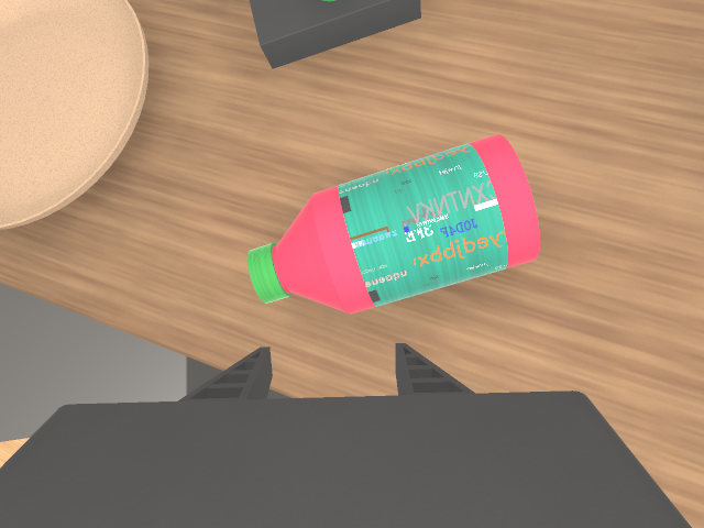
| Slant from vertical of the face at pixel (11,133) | 90 deg |
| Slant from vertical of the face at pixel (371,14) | 0 deg |
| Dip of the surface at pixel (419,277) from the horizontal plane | 62 deg |
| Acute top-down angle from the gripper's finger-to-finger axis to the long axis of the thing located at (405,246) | 13 deg |
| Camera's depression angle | 73 deg |
